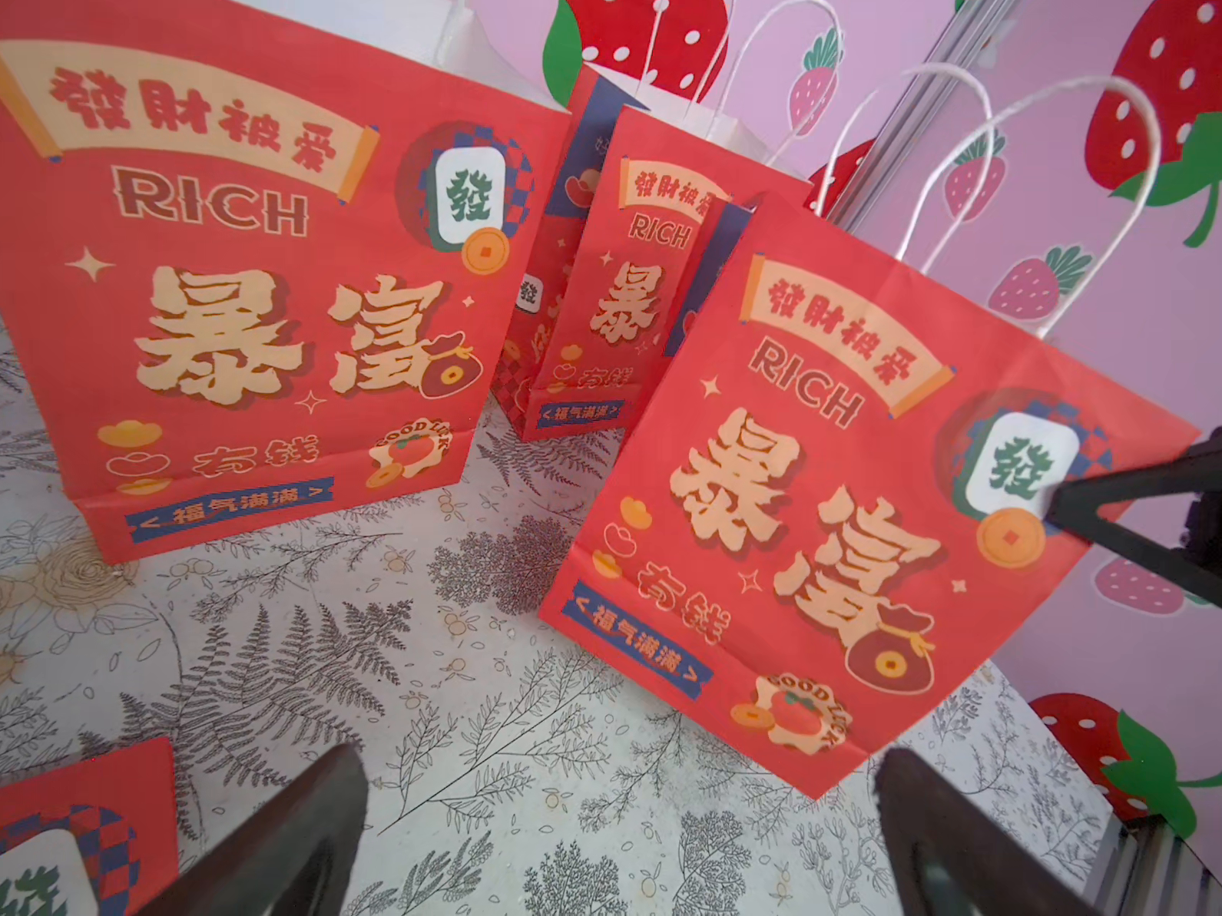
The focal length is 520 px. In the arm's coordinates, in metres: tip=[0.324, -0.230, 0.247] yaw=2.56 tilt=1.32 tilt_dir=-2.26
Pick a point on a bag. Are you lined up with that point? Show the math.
Bag: at (252, 203)
Where the gripper would land if it went straight down: below the image
Error right in the image ~ -0.152 m
Error up in the image ~ 0.175 m
Image right, in the arm's axes = (cos(yaw), sin(yaw)) = (cos(2.56), sin(2.56)) = (-0.836, 0.549)
Image up, in the arm's axes = (-sin(yaw), cos(yaw)) = (-0.549, -0.836)
Move = error right * image right + error up * image up = -0.152 * (-0.836, 0.549) + 0.175 * (-0.549, -0.836) = (0.031, -0.230) m
Target = tip + move = (0.324, -0.230) + (0.031, -0.230) = (0.355, -0.460) m
Distance to move = sqrt(0.031**2 + (-0.230)**2) = 0.232 m
Lined up (within 0.02 m)? 0.232 >= 0.02, so no
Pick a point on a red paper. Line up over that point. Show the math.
Red paper: at (667, 172)
Where the gripper would land if it went straight down: below the image
Error right in the image ~ 0.016 m
Error up in the image ~ 0.355 m
Image right, in the arm's axes = (cos(yaw), sin(yaw)) = (cos(2.56), sin(2.56)) = (-0.836, 0.549)
Image up, in the arm's axes = (-sin(yaw), cos(yaw)) = (-0.549, -0.836)
Move = error right * image right + error up * image up = 0.016 * (-0.836, 0.549) + 0.355 * (-0.549, -0.836) = (-0.208, -0.288) m
Target = tip + move = (0.324, -0.230) + (-0.208, -0.288) = (0.116, -0.518) m
Distance to move = sqrt((-0.208)**2 + (-0.288)**2) = 0.355 m
Lined up already (within 0.02 m)? 0.355 >= 0.02, so no
